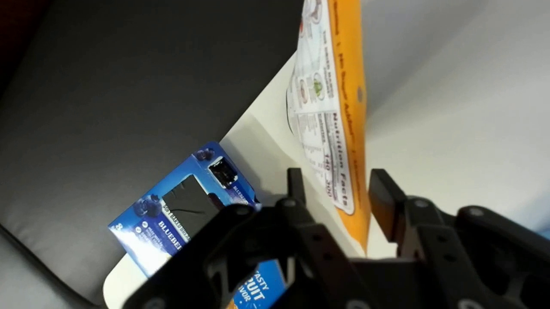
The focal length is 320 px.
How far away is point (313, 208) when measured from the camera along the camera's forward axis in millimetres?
352

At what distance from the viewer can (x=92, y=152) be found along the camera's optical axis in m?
0.564

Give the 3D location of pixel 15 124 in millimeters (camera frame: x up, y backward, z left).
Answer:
(60, -596, 495)

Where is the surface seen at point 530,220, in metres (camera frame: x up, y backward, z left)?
(-0.063, -0.304, -0.243)

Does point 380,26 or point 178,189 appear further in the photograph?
point 178,189

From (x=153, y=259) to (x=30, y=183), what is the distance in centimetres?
43.4

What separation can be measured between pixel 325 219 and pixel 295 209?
0.786ft

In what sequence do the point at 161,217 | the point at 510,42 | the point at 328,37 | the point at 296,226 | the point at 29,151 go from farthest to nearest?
1. the point at 29,151
2. the point at 161,217
3. the point at 510,42
4. the point at 328,37
5. the point at 296,226

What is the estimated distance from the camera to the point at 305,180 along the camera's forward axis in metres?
0.349

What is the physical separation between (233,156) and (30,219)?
54.8cm

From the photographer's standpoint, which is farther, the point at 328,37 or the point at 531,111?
the point at 531,111

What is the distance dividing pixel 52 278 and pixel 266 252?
2.702 ft

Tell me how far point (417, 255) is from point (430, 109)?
249 millimetres

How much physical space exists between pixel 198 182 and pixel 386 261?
25.8cm

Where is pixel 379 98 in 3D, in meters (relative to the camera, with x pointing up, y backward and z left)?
(0.058, -0.318, -0.103)

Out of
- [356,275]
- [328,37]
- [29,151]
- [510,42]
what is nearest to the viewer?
[356,275]

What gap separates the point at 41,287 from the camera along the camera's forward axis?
0.742 meters

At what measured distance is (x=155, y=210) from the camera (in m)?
0.343

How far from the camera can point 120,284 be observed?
42.7 cm

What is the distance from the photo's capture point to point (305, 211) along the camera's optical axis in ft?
0.404

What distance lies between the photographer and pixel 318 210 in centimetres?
35.1

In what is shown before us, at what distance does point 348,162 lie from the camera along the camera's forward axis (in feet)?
0.503

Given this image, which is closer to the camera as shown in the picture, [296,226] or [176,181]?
[296,226]
